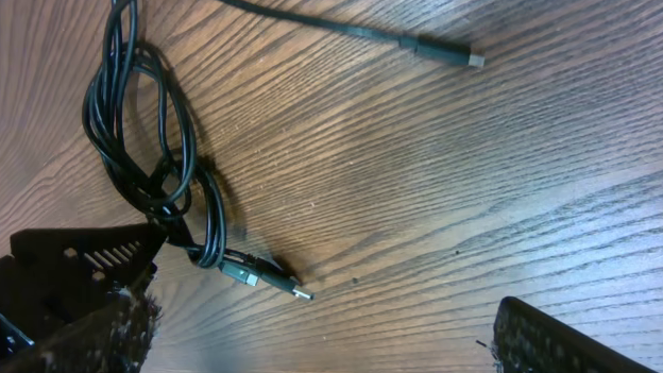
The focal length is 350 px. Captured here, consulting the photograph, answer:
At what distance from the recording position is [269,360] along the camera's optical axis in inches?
13.11

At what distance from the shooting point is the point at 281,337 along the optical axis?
0.306 metres

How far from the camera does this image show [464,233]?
0.189m

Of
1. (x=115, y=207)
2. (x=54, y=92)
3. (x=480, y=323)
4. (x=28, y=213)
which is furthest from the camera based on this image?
(x=28, y=213)

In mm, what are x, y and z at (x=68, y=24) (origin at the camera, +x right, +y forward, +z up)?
(-189, 244, 116)

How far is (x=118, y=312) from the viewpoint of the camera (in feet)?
0.256

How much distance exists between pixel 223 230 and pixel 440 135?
0.165m

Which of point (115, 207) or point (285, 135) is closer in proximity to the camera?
point (285, 135)

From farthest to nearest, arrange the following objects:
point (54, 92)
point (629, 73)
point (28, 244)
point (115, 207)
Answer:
point (115, 207) > point (54, 92) > point (28, 244) > point (629, 73)

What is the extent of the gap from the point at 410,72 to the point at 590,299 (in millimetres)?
147

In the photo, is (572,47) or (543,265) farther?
(543,265)

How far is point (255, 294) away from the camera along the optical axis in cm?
29.4

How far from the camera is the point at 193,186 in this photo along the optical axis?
265 millimetres

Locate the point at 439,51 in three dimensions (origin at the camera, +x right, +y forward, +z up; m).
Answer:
(0.048, 0.154, 0.060)

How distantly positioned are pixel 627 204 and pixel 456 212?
0.072 m

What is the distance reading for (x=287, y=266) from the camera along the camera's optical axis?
26.1cm

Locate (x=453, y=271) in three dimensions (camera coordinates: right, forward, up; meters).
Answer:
(0.071, 0.202, -0.050)

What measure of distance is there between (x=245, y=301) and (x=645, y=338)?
26.8 centimetres

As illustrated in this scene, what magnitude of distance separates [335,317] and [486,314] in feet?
0.358

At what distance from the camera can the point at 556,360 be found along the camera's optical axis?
0.234 feet

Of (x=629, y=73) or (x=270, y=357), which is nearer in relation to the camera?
(x=629, y=73)

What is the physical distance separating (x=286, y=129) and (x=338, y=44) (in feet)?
0.194

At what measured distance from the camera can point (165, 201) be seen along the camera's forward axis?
240mm
